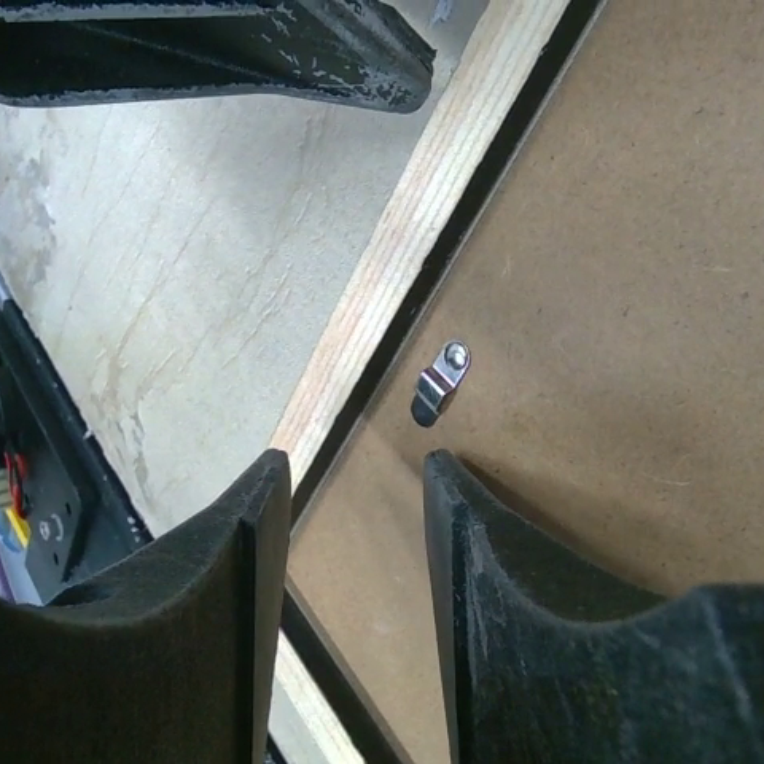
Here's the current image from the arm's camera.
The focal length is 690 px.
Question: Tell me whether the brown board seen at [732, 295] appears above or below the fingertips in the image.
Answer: above

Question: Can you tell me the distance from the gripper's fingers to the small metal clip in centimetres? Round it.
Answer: 3

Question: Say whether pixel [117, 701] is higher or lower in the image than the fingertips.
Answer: lower

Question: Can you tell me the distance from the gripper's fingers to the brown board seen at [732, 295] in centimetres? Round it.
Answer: 8

